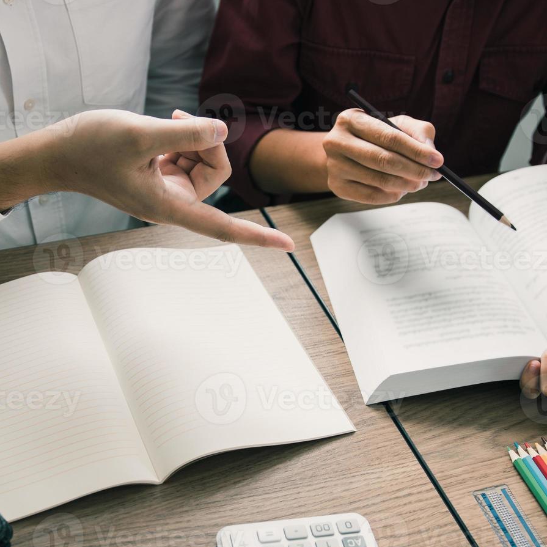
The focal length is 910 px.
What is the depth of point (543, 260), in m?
0.682
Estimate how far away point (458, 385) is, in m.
0.613
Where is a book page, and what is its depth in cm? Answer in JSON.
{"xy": [206, 356], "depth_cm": 60.6}
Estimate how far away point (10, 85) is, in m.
0.773
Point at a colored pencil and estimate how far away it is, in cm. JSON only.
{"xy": [440, 170], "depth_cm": 70.1}
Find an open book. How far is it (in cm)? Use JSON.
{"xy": [109, 374], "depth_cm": 59.7}
